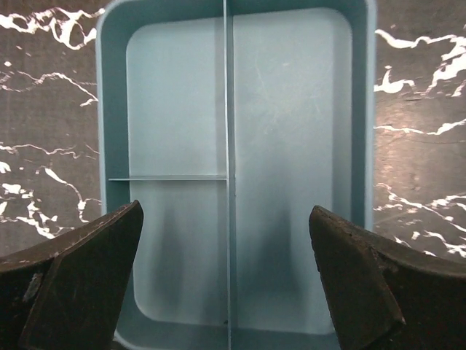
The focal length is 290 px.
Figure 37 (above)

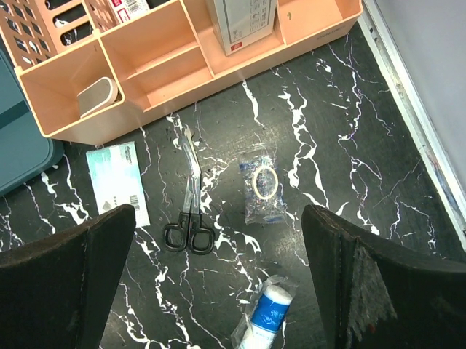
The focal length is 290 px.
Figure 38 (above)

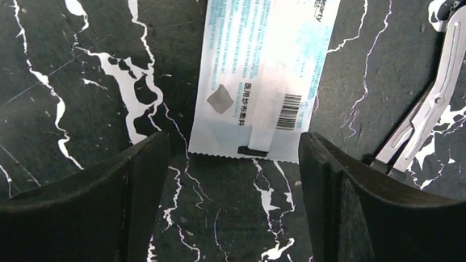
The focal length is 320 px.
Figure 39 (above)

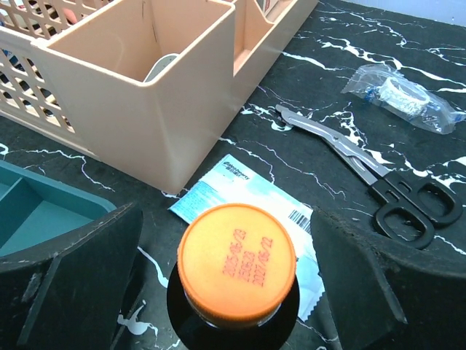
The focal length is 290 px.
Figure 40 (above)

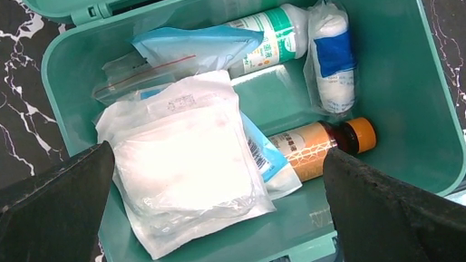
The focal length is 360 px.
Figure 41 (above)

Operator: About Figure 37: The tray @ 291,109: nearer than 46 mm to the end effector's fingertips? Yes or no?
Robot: No.
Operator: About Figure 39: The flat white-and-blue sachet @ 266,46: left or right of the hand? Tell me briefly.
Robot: Right, judging by the image.
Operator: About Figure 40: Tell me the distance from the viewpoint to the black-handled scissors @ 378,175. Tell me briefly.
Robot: I'd estimate 197 mm.
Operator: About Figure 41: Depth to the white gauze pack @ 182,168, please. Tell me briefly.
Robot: I'd estimate 220 mm.
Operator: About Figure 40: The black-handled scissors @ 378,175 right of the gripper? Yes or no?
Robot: Yes.
